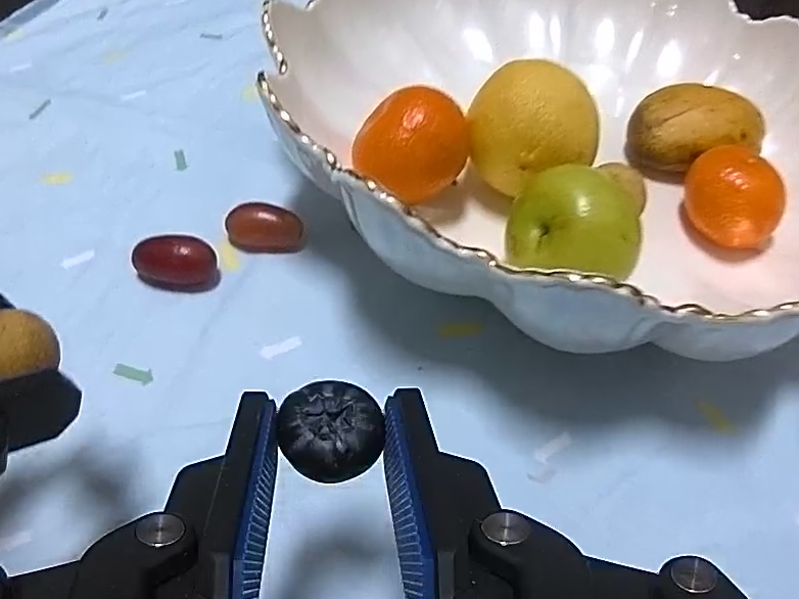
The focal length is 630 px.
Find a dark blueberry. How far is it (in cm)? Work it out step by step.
Pixel: (329, 432)
Endpoints: (330, 380), (330, 484)
Size in the image = 484 - 380 = 104 px
Real size ≈ 2.0 cm
Distance = focal length * real size / size in the image = 630 * 2.0 / 104 = 12.1 cm
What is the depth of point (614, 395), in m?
0.195
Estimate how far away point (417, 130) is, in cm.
22.1
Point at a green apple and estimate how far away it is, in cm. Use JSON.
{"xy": [572, 223], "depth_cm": 18.8}
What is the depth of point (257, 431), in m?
0.107
